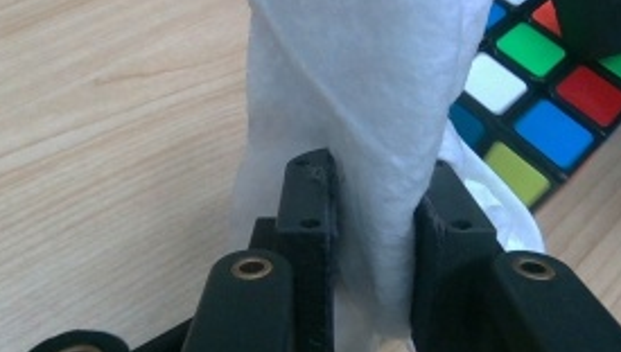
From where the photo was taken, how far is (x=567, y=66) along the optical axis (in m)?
0.126

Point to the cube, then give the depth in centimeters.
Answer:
(547, 109), 12.1 centimeters

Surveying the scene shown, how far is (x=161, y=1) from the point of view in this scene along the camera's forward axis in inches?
7.73

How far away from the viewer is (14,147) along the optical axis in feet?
0.505

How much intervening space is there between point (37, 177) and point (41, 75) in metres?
0.042

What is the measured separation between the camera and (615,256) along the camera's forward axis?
158 mm

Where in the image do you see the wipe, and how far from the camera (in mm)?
(371,75), 58 mm

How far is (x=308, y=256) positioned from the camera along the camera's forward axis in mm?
59

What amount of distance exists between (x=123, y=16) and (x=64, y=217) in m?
0.087

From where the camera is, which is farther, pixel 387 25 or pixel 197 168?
pixel 197 168

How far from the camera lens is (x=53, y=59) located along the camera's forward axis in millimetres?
174

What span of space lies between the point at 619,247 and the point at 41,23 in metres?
0.220

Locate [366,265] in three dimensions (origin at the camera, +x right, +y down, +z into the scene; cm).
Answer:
(0.8, 1.3, 7.0)

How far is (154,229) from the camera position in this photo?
0.475ft

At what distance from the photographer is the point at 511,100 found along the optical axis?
0.403ft

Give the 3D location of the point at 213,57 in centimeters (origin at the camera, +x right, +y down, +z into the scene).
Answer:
(-3.6, -4.4, 18.4)

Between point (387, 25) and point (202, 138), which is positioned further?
point (202, 138)

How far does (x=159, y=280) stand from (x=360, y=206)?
0.089 m

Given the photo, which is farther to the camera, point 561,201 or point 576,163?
point 561,201
